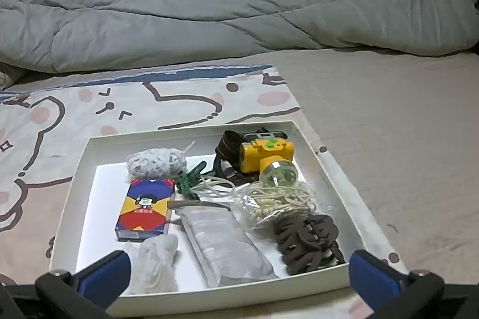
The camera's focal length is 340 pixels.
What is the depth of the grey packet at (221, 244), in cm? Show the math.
Actual size ≈ 6.1 cm
Endpoints: (195, 255), (246, 234)
Size in pixels = √((246 - 195)² + (255 - 234)²) = 55 px
Depth = focal length · actual size / size in pixels = 340 · 6.1 / 55 = 37.7 cm
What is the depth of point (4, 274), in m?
0.317
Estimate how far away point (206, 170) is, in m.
0.486
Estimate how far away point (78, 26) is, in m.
0.761
